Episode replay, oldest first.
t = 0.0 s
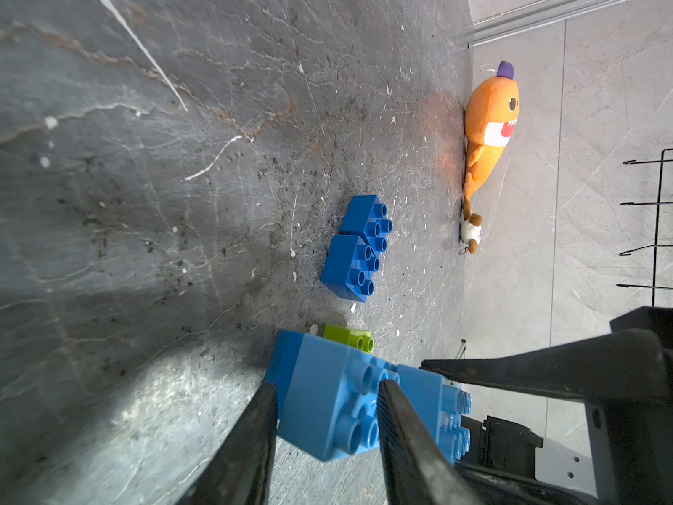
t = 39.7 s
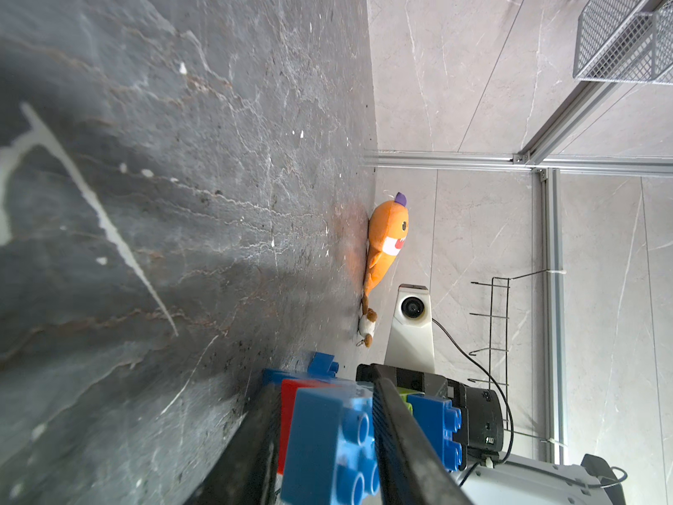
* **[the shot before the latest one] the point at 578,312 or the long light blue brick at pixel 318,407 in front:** the long light blue brick at pixel 318,407
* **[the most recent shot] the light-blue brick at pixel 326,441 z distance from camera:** 81 mm
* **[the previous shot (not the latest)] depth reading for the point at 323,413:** 90 mm
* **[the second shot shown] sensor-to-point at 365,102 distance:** 457 mm
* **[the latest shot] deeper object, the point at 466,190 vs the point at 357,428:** the point at 466,190
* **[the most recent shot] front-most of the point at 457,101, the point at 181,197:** the point at 181,197
